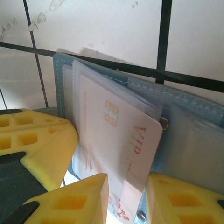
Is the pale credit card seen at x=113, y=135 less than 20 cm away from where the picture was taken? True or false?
true
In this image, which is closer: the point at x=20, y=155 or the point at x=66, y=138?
point at x=20, y=155
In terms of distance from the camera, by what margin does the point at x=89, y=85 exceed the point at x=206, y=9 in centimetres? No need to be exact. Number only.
4
